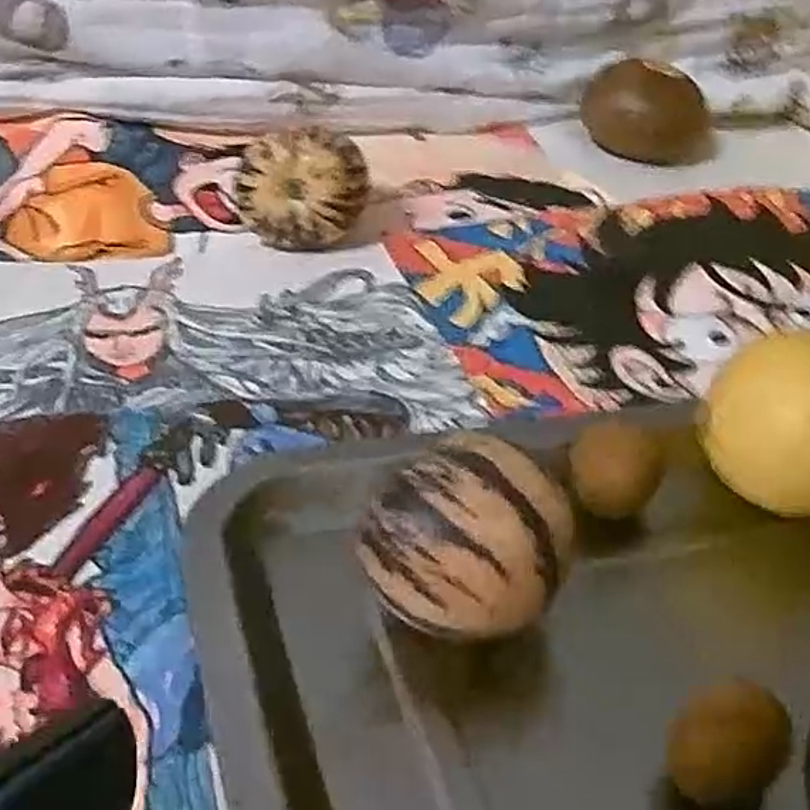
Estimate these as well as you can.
Q1. Given a maximum jaw aperture of 6cm, is the striped round fruit at [464, 544] narrow enough to be grasped between the jaws?
Options: Yes | No
A1. Yes

Q2. Which direction in the image, down or up, should the metal tray at [378, 755] be moved toward the striped round fruit at [464, 544]?
Options: down | up
A2. up

